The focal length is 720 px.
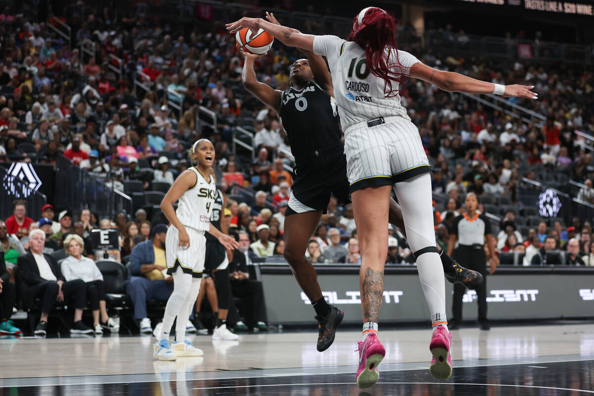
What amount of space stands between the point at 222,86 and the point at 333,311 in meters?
15.7

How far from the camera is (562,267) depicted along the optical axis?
13.1 metres

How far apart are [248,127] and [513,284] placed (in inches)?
324

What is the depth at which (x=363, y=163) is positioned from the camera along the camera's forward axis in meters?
4.17

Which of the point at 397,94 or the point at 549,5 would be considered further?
the point at 549,5

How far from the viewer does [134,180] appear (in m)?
14.2

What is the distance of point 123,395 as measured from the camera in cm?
409

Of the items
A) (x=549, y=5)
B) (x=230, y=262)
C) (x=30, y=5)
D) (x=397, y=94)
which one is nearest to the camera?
(x=397, y=94)

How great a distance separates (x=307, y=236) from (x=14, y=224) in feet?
24.9

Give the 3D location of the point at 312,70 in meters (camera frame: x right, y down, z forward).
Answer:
(0.11, -0.96, 5.41)

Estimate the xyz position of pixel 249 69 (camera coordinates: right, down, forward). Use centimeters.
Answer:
(-37, -100, 559)

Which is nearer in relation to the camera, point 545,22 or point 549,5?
point 549,5

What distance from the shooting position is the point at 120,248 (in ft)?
38.2

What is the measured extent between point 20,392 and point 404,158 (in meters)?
2.60

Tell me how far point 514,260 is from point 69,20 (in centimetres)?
1434

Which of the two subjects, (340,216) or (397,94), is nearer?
(397,94)

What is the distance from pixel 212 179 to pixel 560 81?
24.4 metres

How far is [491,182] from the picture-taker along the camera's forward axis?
62.0ft

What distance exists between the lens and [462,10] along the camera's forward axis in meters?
28.1

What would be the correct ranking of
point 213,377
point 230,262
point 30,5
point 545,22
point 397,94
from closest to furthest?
point 397,94, point 213,377, point 230,262, point 30,5, point 545,22

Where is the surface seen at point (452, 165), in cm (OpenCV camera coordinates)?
(431, -90, 2000)

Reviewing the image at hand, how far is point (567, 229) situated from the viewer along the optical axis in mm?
18156

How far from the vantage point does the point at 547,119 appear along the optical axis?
23188 millimetres
